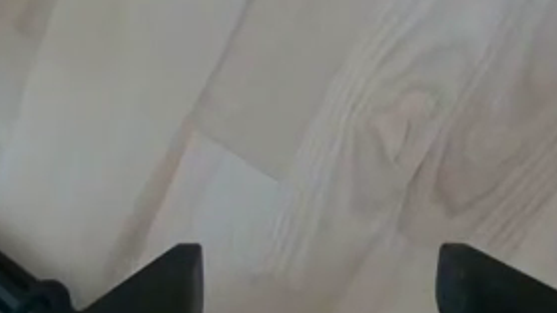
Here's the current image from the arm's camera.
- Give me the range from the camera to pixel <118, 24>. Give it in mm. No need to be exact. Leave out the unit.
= 300
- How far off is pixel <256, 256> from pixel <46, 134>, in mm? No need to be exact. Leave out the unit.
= 126
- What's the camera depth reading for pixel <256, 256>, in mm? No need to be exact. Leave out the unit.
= 288
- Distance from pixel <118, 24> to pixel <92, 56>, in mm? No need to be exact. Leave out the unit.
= 22
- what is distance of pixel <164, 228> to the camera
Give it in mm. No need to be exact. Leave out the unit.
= 305
